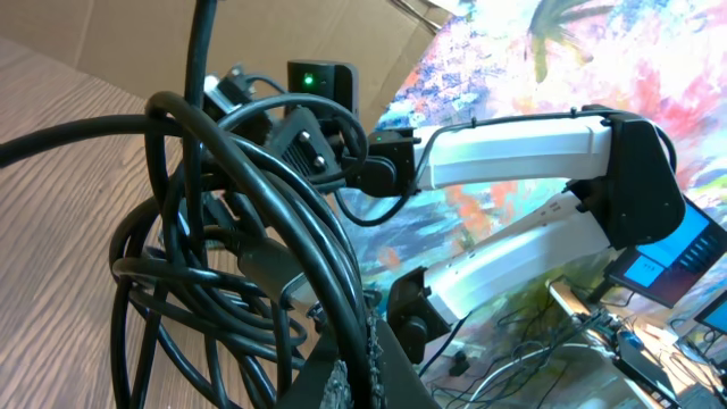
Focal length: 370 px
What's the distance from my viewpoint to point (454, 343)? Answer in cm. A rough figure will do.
Close to 151 cm.
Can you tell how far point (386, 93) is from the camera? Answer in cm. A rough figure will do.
Around 88 cm.
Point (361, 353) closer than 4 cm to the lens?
No.
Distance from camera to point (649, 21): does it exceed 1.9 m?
No.
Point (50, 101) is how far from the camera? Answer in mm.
It's 582 mm away.
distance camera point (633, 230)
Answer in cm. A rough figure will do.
36 cm, roughly.
